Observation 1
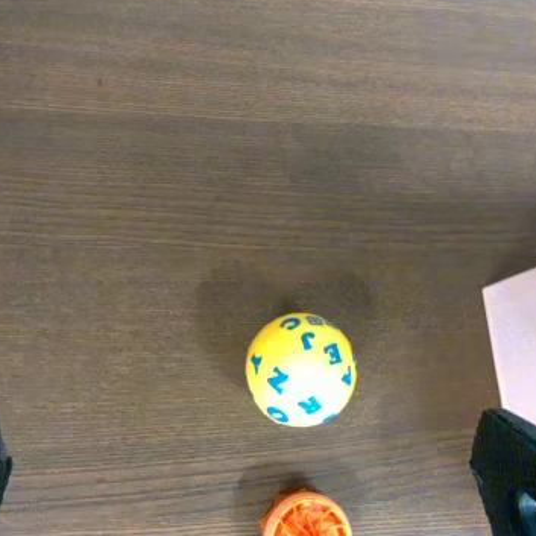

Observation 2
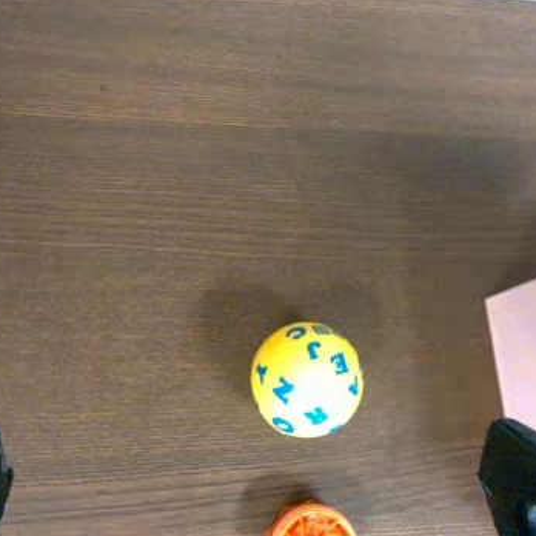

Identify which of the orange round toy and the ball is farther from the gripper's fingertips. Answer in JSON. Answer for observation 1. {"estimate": "orange round toy"}
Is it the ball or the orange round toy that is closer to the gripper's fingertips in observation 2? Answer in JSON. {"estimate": "ball"}
